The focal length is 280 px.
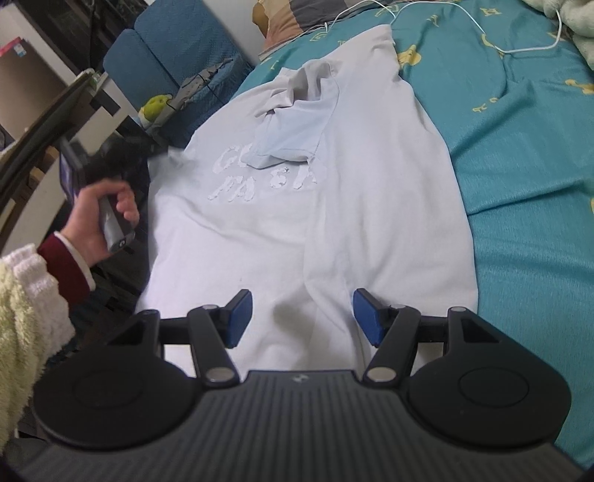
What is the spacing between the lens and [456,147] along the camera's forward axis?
0.199m

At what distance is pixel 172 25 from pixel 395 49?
1.148 metres

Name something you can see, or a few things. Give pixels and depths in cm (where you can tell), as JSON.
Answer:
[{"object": "white cable", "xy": [477, 25]}, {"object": "bed", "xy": [526, 156], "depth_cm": 17.2}, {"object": "shirt", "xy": [334, 207], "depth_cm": 20.8}, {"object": "pillow", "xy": [290, 18], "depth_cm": 70.3}]

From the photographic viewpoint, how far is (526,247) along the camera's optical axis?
0.134m

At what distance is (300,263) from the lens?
0.673 feet

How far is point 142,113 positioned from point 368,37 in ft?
3.715

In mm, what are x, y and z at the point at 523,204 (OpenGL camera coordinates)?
(160, 19, -152)

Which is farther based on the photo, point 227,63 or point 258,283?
point 227,63

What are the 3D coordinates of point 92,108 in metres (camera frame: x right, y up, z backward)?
(-0.635, 0.371, -0.596)

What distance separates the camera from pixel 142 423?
36 mm

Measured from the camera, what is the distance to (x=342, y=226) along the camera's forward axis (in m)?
0.193

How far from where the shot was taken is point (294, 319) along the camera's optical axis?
7.14 inches

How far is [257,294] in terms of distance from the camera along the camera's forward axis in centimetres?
21.2

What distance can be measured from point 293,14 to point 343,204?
84.2cm

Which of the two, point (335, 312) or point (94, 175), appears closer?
point (335, 312)

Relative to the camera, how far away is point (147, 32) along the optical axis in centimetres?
92.2

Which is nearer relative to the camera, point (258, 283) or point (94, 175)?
point (258, 283)

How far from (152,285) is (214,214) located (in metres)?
0.123
